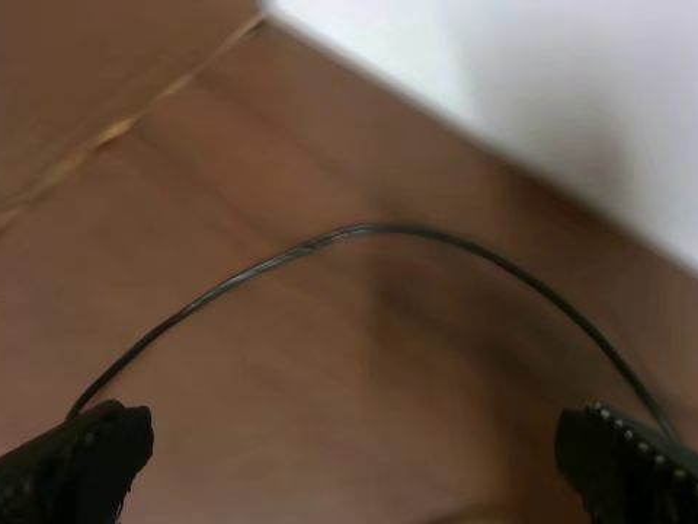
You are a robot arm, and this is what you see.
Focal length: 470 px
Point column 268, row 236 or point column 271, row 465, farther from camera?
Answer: Point column 268, row 236.
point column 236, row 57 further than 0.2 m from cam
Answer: Yes.
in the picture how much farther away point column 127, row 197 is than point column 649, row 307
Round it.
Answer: 0.05 m.
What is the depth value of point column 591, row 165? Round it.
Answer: 0.26 m.
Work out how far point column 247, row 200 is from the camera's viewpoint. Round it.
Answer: 0.31 m.
